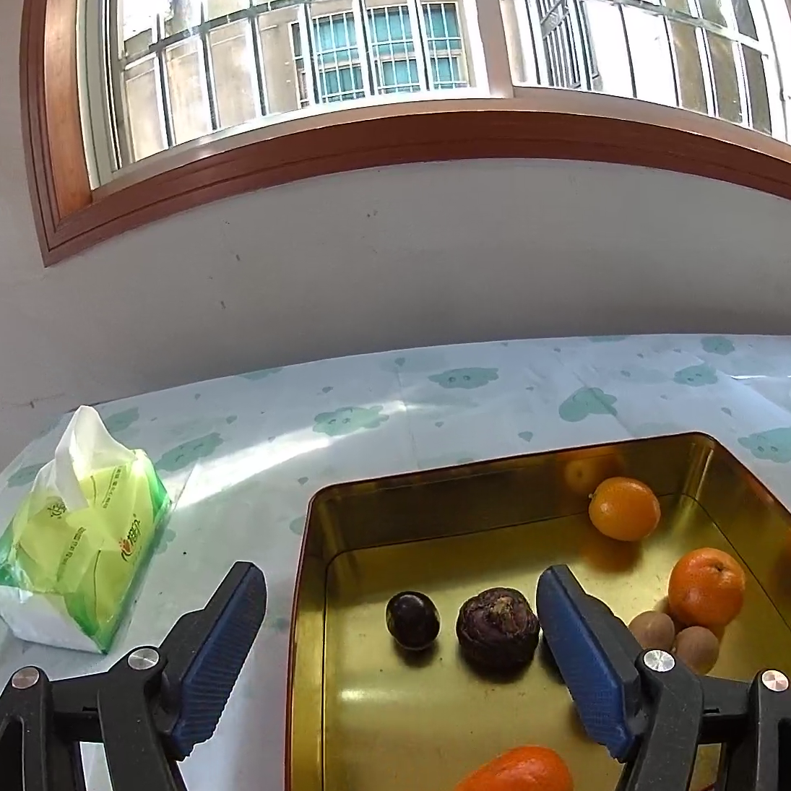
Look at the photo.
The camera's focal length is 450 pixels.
Q1. Suppose the tissue pack leans over sideways onto the smooth dark fruit at <413, 619>. Which side of the tissue pack should be propped, left or right, camera's view?
1: right
2: left
A1. 1

Q2. To get the tissue pack out of the picture by the longest sideways route, do I slide it left or right?
1: right
2: left
A2. 1

